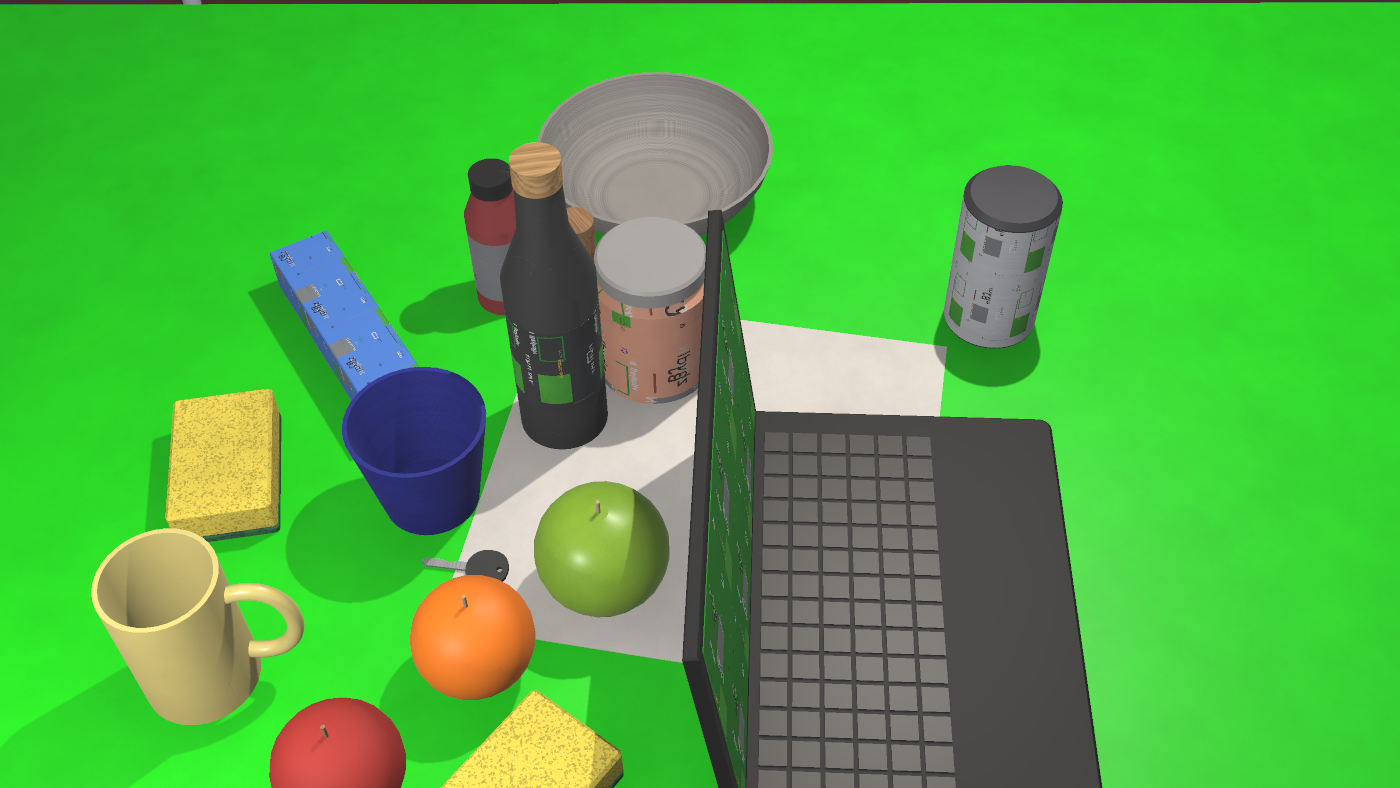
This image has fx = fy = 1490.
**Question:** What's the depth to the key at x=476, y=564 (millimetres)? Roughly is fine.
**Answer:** Roughly 952 mm

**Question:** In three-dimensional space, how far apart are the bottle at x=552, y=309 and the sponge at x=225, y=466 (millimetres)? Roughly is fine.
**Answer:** Roughly 246 mm

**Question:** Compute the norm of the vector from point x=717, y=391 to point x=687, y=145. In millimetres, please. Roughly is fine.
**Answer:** Roughly 442 mm

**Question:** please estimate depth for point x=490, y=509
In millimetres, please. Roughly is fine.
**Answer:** Roughly 983 mm

